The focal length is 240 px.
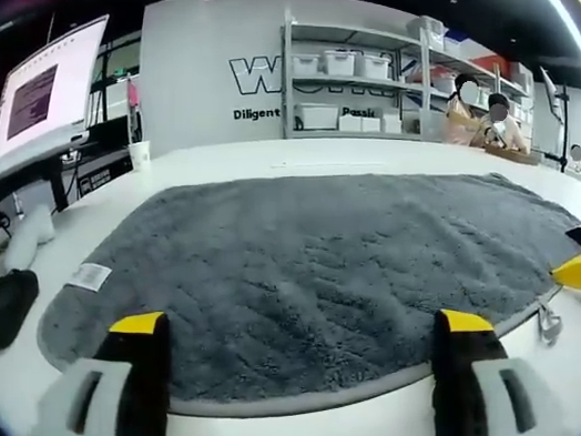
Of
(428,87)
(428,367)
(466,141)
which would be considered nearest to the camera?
(428,367)

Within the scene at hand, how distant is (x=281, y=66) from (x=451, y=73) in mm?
2553

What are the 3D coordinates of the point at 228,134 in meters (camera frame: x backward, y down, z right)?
(-2.548, -0.963, -0.723)

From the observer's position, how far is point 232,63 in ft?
7.259

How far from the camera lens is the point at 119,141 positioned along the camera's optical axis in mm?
2391

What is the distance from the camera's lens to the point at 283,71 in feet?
7.607

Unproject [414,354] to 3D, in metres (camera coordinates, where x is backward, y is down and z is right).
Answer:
(-0.088, 0.067, 0.059)

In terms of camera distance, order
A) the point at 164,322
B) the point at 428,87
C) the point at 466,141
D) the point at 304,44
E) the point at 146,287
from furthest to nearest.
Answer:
1. the point at 304,44
2. the point at 428,87
3. the point at 466,141
4. the point at 146,287
5. the point at 164,322

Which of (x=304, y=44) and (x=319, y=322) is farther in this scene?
(x=304, y=44)

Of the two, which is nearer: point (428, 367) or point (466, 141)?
point (428, 367)

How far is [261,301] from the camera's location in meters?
0.132

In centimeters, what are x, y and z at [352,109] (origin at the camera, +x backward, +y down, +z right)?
(-260.2, -133.9, 75.1)

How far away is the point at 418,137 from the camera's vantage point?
2144 millimetres

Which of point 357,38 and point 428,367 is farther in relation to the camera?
point 357,38

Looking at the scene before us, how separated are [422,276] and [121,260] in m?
0.243

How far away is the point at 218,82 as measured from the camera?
2282 millimetres

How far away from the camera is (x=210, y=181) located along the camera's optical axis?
0.394 meters

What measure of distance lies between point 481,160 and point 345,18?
105.33 inches

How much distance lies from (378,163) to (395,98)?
9.186 ft

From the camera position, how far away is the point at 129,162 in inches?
86.05

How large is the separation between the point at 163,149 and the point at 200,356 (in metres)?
2.922

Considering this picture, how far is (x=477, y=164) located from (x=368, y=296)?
2.328 ft

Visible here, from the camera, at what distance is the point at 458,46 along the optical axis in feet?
5.906
